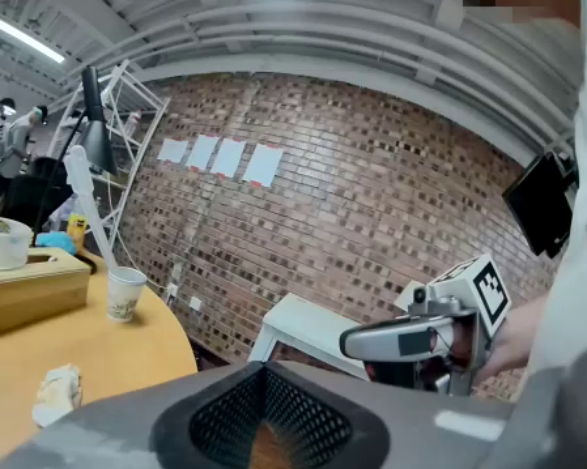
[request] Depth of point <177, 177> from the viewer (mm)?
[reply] Roughly 1533mm
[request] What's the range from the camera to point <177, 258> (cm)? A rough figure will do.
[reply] Roughly 141cm
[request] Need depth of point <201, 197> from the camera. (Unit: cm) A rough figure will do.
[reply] Roughly 146cm
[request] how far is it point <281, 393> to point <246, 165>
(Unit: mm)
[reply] Roughly 1526mm
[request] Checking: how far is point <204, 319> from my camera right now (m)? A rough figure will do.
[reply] Roughly 1.30m
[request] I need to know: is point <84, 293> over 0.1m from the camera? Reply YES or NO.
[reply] YES
